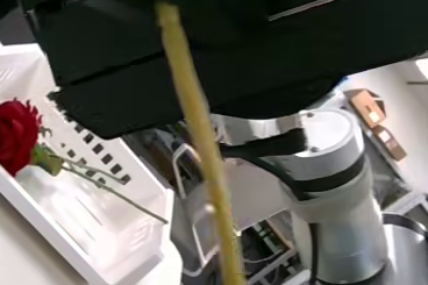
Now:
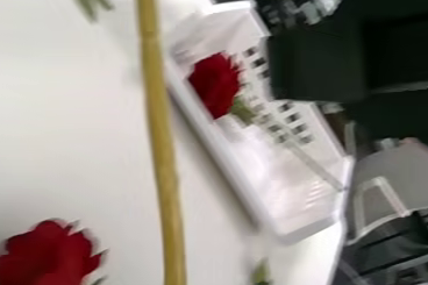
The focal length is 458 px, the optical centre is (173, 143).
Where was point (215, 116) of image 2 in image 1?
[15, 169]
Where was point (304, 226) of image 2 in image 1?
[133, 269]
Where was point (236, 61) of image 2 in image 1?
[38, 108]
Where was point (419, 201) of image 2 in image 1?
[247, 219]
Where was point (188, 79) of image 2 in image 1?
out of view
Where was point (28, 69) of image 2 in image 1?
out of view
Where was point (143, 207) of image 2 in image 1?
out of view
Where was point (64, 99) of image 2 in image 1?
out of view
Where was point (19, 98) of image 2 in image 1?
out of view
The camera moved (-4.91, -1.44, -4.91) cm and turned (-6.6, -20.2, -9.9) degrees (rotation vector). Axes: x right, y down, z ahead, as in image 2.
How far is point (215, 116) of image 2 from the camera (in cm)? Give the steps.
Match in image 1: (15, 169)
Lens distortion: small
Corrected for the turn = (15, 169) rotated by (6.6, 20.2, 9.9) degrees = (184, 103)
Shift in x = 184 - 215 = -31 px
Pixels from centre = 184 - 173 = 11 px
Depth = (focal length * move right - pixels from centre * move ahead) / shift = (458 * (-4.91) - 11 * (-4.91)) / (-31) = (-2248.78 - (-54.01)) / (-31) = -2194.77 / (-31) = 70.8 cm
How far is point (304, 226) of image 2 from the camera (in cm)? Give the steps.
Match in image 1: (133, 269)
Lens distortion: small
Corrected for the turn = (133, 269) rotated by (6.6, 20.2, 9.9) degrees = (279, 221)
Shift in x = 279 - 304 = -25 px
Pixels from centre = 279 - 173 = 106 px
Depth = (focal length * move right - pixels from centre * move ahead) / shift = (458 * (-4.91) - 106 * (-4.91)) / (-25) = (-2248.78 - (-520.46)) / (-25) = -1728.32 / (-25) = 69.1 cm
